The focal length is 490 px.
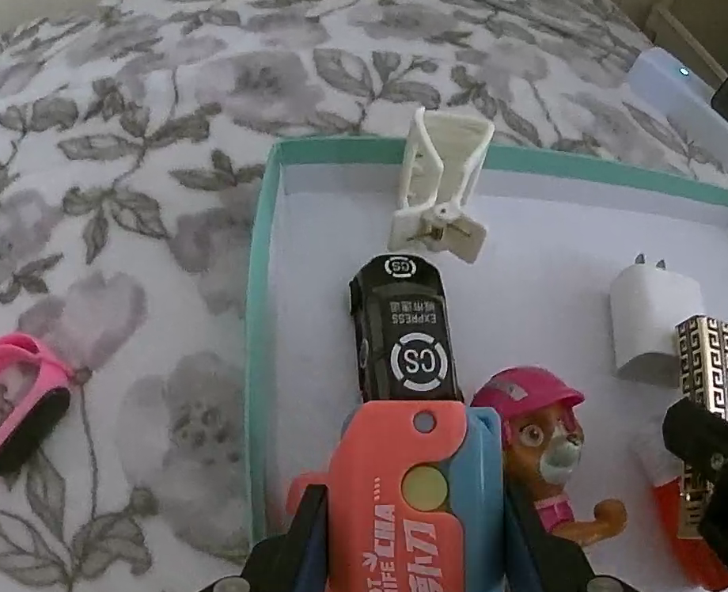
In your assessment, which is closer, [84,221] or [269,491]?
[269,491]

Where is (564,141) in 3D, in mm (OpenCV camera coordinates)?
(114, -95, 259)

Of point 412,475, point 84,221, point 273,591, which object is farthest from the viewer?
point 84,221

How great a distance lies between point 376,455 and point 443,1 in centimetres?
37.0

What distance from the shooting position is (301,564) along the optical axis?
0.082 m

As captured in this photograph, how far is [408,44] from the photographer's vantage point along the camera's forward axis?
297 mm

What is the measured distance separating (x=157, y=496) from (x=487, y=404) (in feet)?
0.386

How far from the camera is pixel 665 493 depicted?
0.485 feet

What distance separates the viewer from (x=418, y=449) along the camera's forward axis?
0.103m

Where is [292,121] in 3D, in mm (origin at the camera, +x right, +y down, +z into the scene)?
(-39, -94, 247)

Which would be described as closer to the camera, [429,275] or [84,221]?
[429,275]

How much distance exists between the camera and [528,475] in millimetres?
130

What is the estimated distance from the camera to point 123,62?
27.9 centimetres

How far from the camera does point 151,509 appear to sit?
0.148m

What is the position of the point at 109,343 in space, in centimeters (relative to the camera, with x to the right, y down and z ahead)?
(-10.4, 1.5, 17.8)

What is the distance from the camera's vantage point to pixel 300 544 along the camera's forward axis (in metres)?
0.088

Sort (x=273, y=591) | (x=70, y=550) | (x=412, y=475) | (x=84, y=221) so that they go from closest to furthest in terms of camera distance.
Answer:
(x=273, y=591) → (x=412, y=475) → (x=70, y=550) → (x=84, y=221)

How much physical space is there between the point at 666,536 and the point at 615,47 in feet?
1.259

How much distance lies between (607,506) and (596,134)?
229 mm

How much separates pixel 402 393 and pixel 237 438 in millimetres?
64

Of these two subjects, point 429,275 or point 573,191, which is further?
point 573,191

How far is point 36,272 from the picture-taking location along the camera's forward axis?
0.194m

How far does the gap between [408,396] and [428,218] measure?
0.215 ft
